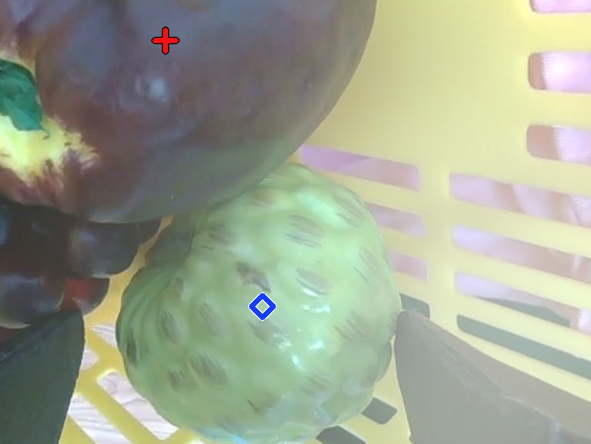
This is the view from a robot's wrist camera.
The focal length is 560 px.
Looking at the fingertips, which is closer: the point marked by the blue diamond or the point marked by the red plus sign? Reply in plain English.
The point marked by the blue diamond sits closer.
